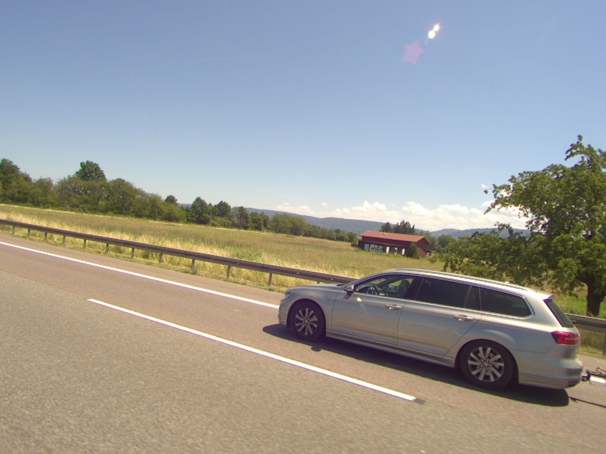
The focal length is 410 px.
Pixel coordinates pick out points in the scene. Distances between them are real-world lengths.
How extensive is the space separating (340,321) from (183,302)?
4.20 m

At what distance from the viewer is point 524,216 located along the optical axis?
62.9ft

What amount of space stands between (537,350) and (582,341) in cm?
50

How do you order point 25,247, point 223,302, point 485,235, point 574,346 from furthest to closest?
point 485,235
point 25,247
point 223,302
point 574,346

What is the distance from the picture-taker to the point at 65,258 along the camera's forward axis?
1549 cm

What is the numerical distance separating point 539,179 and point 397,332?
15680 millimetres

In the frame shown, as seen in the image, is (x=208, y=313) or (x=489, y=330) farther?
(x=208, y=313)

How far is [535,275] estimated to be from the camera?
67.4 feet

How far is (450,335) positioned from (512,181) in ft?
54.0

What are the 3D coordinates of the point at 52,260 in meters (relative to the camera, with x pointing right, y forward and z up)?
(-8.91, 14.34, -1.14)

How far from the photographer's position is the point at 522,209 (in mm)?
19667

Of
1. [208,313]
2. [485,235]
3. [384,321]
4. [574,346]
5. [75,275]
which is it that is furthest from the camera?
[485,235]

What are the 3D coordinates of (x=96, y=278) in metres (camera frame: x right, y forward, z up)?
(-5.71, 11.13, -1.36)

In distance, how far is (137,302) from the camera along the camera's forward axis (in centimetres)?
838

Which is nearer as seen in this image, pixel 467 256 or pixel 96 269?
pixel 96 269

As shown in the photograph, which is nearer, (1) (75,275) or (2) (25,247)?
(1) (75,275)

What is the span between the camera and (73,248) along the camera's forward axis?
20.3 meters

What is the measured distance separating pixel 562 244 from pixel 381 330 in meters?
14.9

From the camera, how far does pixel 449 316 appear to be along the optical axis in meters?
5.69

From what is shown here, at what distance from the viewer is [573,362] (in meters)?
4.93

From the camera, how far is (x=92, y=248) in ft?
77.1

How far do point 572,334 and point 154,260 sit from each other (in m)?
19.2

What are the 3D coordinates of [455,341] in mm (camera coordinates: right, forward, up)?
(2097, 5599, -1514)
